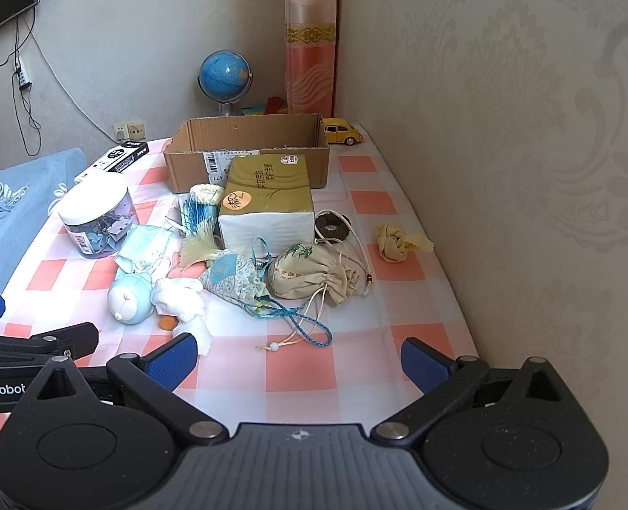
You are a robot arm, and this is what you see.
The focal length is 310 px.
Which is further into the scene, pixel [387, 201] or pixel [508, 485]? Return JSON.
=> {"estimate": "pixel [387, 201]"}
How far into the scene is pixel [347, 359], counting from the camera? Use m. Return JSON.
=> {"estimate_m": 0.251}
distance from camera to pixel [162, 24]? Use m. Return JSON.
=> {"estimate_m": 0.948}
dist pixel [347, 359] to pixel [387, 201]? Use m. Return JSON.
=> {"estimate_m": 0.247}
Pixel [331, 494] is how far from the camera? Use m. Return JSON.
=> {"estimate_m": 0.039}
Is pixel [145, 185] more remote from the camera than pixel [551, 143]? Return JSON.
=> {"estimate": true}
